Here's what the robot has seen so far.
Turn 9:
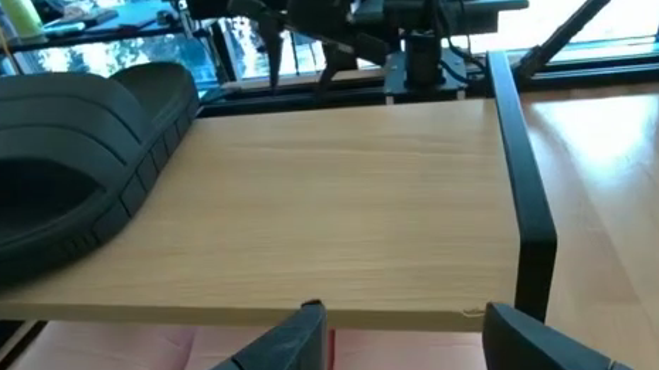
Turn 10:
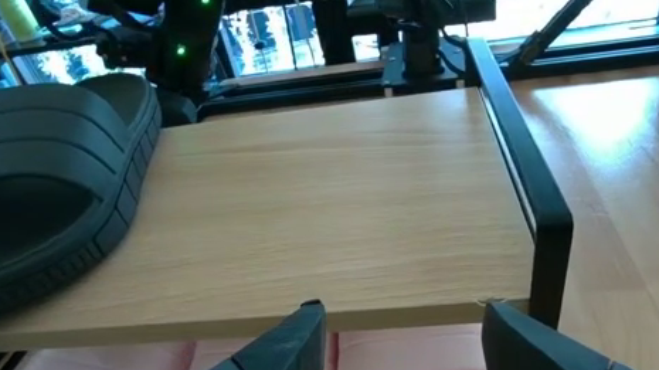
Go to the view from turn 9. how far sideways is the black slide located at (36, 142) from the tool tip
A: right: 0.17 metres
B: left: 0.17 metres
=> B
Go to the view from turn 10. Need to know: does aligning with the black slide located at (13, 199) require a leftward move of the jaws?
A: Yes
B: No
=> A
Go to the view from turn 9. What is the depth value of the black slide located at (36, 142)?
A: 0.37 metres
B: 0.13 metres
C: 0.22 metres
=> C
